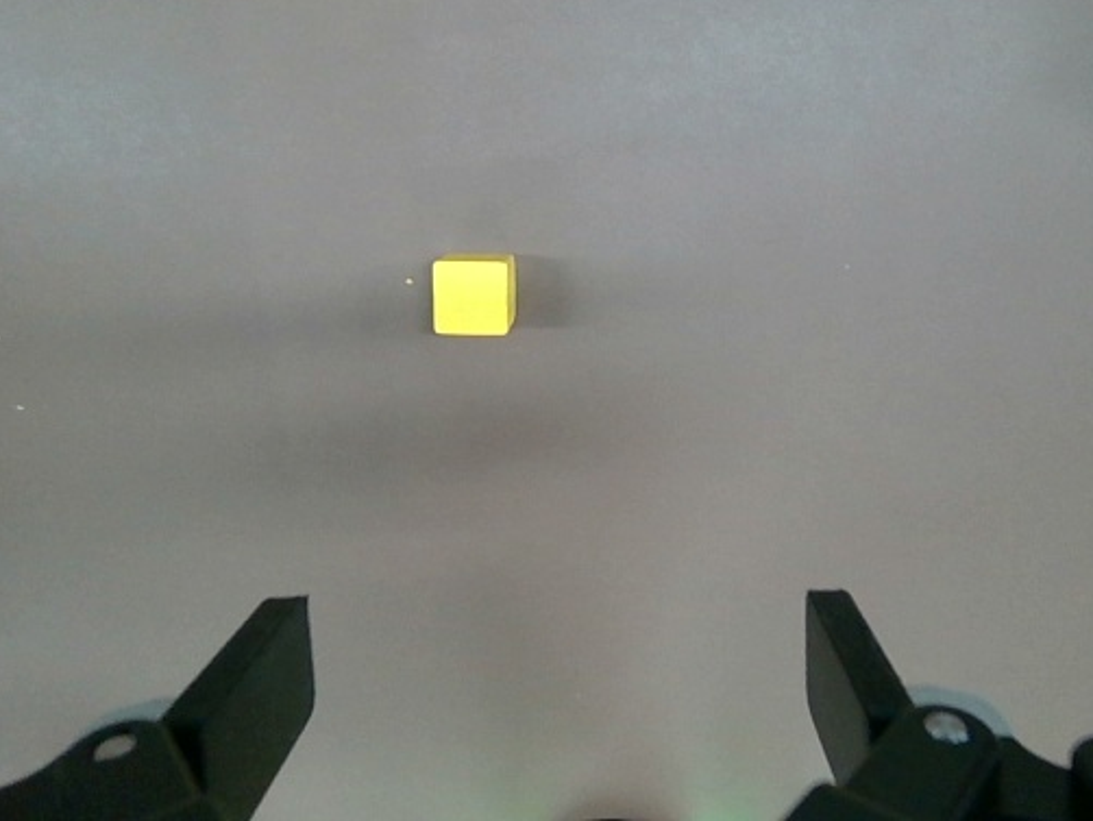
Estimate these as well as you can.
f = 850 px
To fit around the yellow block, the fingers should spread 5cm.
From the viewpoint of this photo, the yellow block is 55cm away.
